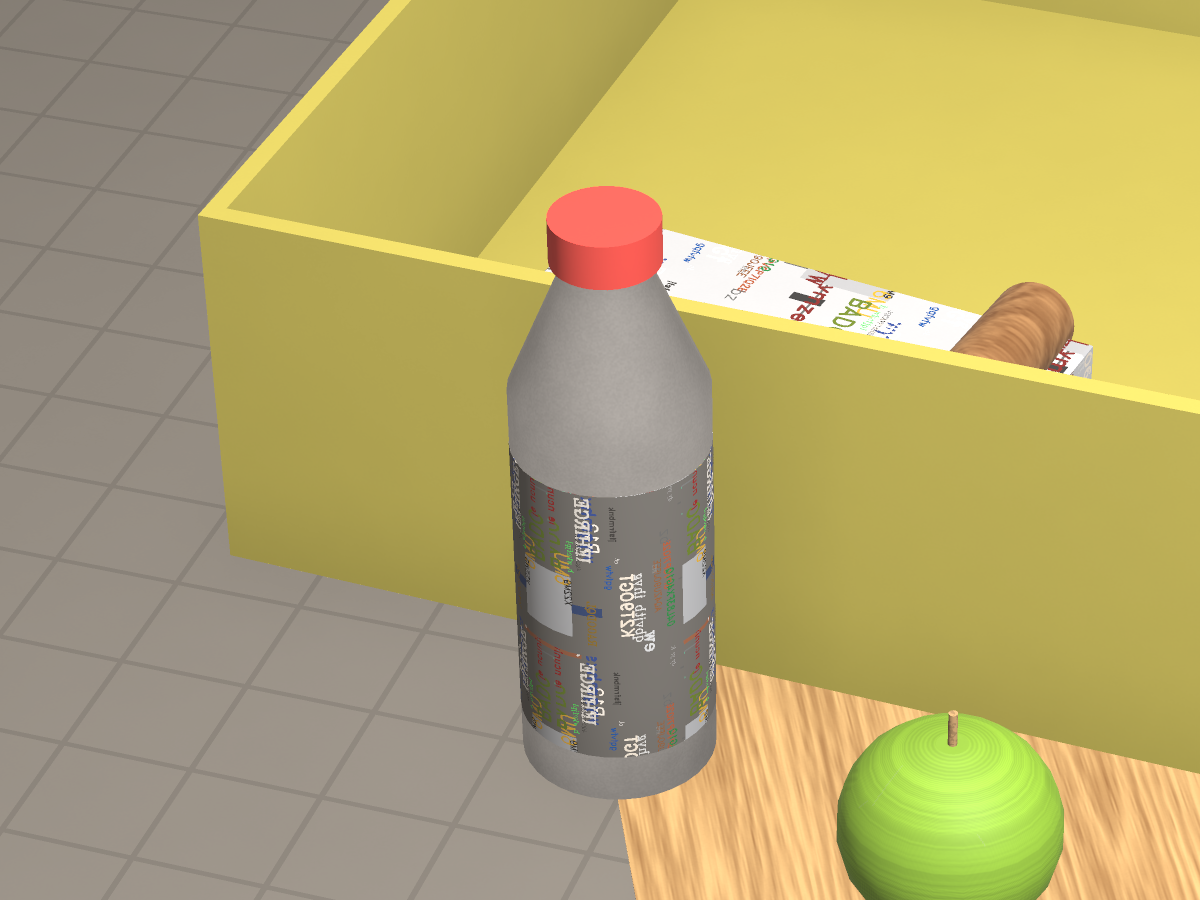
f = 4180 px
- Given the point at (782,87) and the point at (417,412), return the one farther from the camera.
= point at (782,87)
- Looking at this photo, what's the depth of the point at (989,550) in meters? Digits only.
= 1.14
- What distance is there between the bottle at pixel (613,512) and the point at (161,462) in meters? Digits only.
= 0.24
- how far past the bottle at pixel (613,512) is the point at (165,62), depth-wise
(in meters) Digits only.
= 0.40
